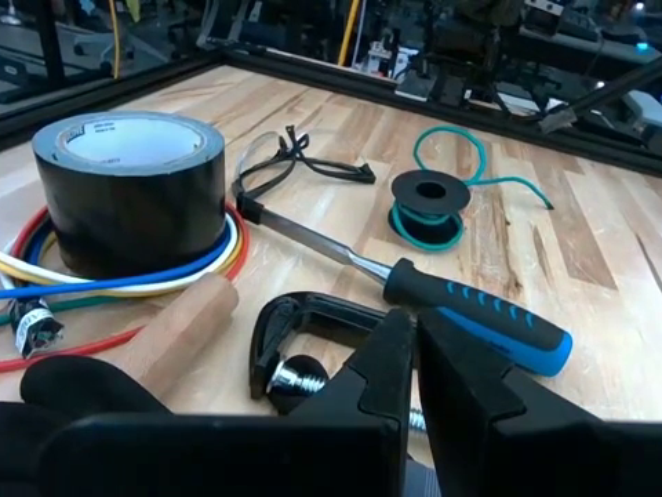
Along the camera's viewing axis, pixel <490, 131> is 66.8 centimetres out.
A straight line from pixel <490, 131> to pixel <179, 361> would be 59.3 centimetres long.
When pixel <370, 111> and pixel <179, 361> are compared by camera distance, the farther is pixel <370, 111>.
